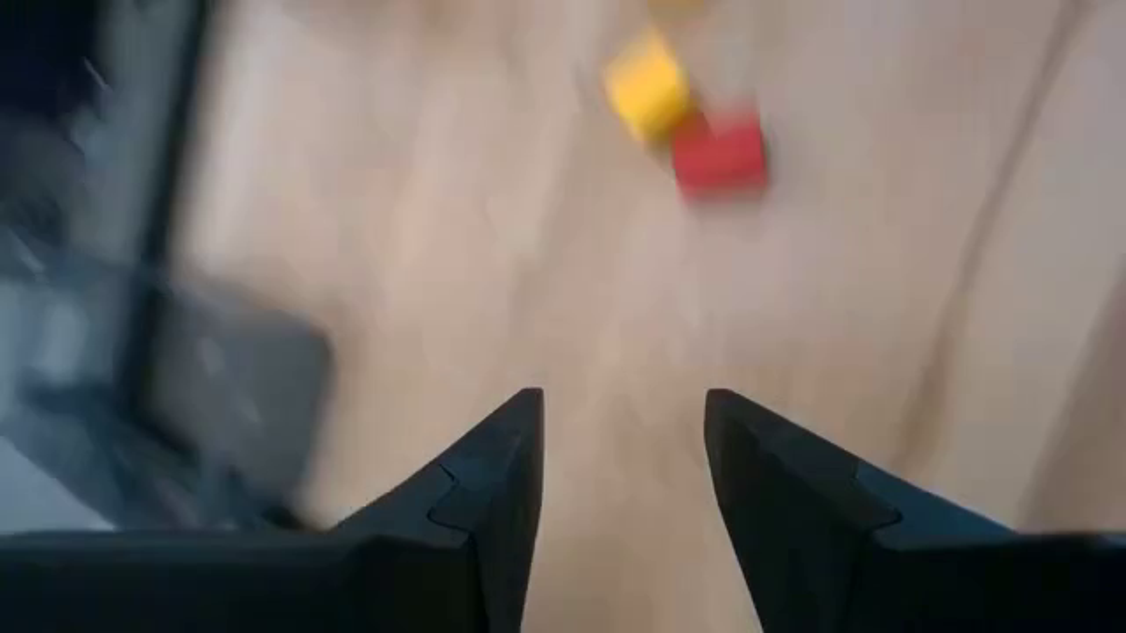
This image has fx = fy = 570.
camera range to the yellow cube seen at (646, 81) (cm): 25.0
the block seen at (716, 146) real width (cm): 3.9
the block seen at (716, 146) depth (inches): 9.7
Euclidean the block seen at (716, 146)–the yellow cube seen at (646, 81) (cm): 4.2
